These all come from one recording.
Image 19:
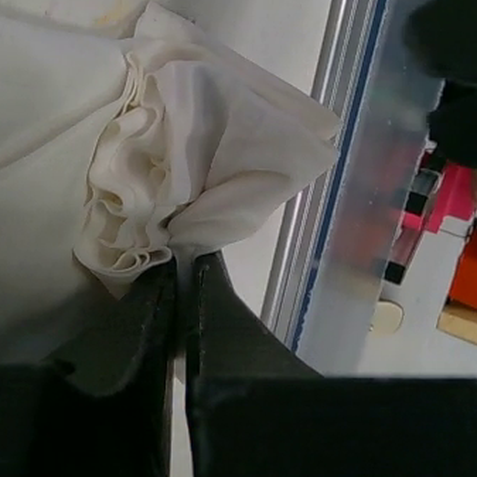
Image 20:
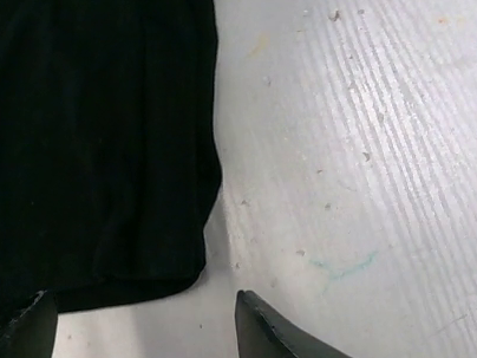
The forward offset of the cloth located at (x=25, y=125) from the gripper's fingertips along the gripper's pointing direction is 89 mm.
